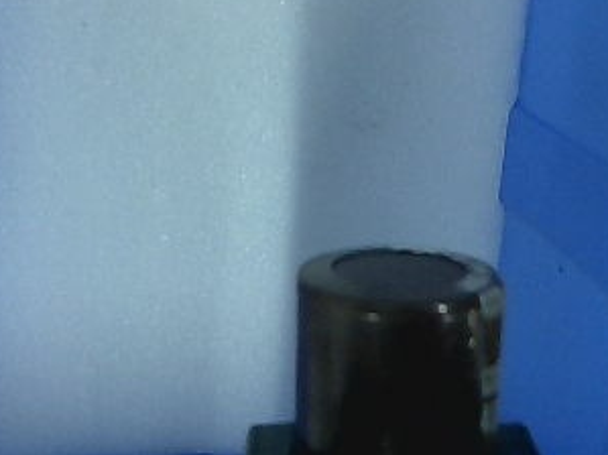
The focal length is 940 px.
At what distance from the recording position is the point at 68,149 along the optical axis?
32.0 centimetres

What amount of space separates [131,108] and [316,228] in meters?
0.079

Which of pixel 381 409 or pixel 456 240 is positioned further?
pixel 456 240

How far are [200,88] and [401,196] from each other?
83mm

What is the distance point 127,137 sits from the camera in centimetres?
32.1

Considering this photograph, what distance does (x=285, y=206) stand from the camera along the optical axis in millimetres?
339

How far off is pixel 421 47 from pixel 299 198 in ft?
0.226

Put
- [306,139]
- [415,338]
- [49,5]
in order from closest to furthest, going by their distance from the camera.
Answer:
[415,338] → [49,5] → [306,139]

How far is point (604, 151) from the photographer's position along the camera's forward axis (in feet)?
0.914

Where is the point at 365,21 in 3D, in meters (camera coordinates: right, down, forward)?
(0.021, -0.071, 0.320)

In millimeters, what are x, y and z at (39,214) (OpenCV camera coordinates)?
(-91, -5, 326)

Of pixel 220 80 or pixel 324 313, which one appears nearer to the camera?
pixel 324 313

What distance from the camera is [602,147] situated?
0.918ft

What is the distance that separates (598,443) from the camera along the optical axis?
0.285 metres

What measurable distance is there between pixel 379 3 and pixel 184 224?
0.104 metres

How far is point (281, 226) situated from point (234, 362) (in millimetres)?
55

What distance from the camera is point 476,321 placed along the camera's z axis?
13.6cm

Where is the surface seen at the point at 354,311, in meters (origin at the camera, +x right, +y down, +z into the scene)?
(0.007, 0.012, 0.134)

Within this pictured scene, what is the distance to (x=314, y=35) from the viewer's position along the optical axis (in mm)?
319

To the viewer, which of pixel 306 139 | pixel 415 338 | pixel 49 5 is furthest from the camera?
pixel 306 139

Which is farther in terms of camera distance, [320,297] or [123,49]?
[123,49]

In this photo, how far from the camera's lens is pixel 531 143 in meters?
0.321
